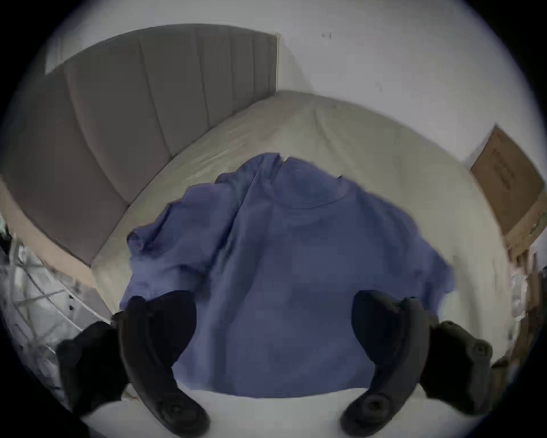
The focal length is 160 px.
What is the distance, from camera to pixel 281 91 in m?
0.539

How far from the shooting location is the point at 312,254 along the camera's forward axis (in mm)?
189

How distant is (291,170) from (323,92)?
25.68 inches

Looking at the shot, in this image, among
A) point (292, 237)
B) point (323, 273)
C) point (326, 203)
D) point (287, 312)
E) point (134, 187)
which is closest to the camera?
point (287, 312)

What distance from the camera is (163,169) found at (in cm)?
29.5

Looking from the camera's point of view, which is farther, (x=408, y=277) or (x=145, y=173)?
(x=145, y=173)

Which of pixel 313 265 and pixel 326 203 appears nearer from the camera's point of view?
pixel 313 265

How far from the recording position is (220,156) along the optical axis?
291 mm

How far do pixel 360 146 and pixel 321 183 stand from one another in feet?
0.647

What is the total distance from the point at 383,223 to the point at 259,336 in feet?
0.757

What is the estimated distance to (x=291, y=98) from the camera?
19.35 inches

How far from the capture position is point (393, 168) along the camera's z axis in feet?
0.976

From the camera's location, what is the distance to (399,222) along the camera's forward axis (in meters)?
0.217

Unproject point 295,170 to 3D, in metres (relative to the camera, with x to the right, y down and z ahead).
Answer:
(0.036, -0.080, 0.254)

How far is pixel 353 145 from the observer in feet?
1.081

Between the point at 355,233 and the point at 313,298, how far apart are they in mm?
108

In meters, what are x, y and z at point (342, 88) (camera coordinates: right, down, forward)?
(0.389, -0.746, 0.668)

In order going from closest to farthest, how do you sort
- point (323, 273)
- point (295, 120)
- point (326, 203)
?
point (323, 273), point (326, 203), point (295, 120)

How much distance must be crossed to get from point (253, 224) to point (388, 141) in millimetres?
475

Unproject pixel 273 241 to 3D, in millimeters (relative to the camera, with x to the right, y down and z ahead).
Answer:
(0, 26, 196)

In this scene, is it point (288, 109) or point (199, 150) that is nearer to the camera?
point (199, 150)

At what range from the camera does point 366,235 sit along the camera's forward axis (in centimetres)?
20.5

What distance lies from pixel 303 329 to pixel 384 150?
17.31 inches
